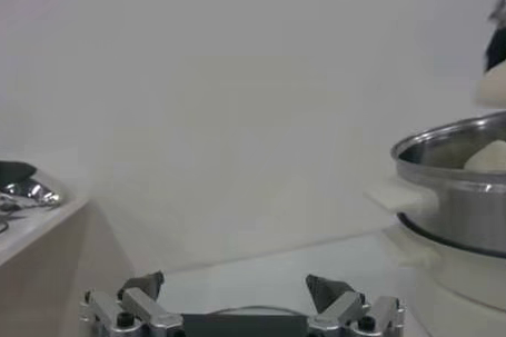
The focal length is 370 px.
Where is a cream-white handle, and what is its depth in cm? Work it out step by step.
Position in the image: (396, 195)
Edge pixels: (365, 195), (435, 195)
Size in pixels = 435 - 365 = 70 px
Real size ≈ 6.8 cm
Distance = focal length * real size / size in pixels = 370 * 6.8 / 70 = 35.9 cm
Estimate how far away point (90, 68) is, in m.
0.684
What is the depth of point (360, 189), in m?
0.712
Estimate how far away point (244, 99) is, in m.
0.683
